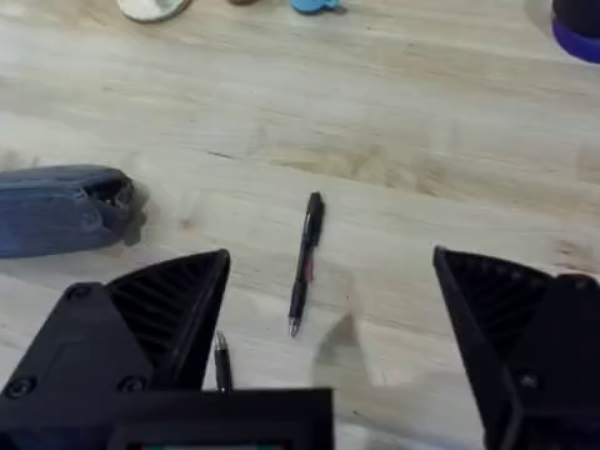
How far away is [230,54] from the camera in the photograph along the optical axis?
0.547 meters

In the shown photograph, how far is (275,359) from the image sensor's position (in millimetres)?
429

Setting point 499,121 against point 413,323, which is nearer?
point 413,323

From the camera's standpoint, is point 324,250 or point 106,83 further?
point 106,83

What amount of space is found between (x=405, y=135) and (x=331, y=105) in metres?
0.089

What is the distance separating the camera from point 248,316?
0.446m

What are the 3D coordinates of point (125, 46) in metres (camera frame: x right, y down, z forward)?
(-0.215, -0.221, 0.575)

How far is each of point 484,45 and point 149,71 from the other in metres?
0.391

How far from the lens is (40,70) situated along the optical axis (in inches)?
22.97

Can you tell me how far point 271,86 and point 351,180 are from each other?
0.151 m

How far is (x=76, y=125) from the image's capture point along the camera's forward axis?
0.549 metres

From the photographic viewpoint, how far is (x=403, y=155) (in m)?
0.472

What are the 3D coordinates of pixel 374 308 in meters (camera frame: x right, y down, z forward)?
(0.070, 0.078, 0.428)

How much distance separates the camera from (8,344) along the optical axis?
47.6 cm

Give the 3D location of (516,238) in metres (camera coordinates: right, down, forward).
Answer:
(0.208, 0.013, 0.427)

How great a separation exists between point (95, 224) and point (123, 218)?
2.7cm

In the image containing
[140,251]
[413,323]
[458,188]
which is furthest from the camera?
[140,251]

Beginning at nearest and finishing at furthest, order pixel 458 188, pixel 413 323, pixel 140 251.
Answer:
1. pixel 413 323
2. pixel 458 188
3. pixel 140 251

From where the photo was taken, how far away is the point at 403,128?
0.482 metres

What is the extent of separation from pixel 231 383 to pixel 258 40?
0.386 metres

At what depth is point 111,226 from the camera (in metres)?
0.462

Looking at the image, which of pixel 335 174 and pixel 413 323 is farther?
pixel 335 174

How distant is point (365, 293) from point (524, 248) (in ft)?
0.513
